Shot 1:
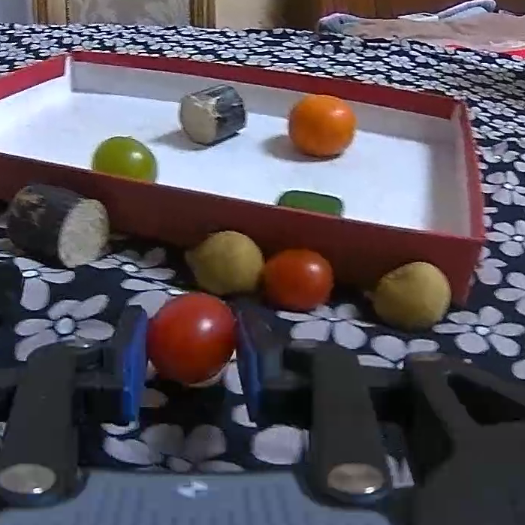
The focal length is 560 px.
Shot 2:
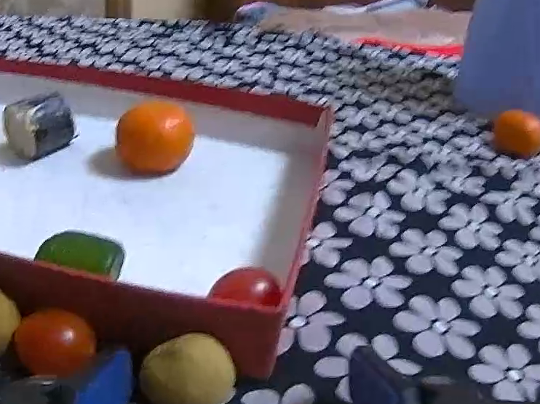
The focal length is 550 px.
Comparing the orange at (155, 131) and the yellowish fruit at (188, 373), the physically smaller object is the yellowish fruit.
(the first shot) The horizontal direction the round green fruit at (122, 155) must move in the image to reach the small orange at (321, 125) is right.
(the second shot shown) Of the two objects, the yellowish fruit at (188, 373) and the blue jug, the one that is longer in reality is the blue jug.
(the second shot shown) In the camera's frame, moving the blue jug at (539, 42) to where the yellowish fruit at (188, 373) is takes 285 millimeters left, 206 millimeters down and 257 millimeters back.
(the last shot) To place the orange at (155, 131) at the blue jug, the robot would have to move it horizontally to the right in the image.
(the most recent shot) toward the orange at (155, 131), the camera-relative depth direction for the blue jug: closer
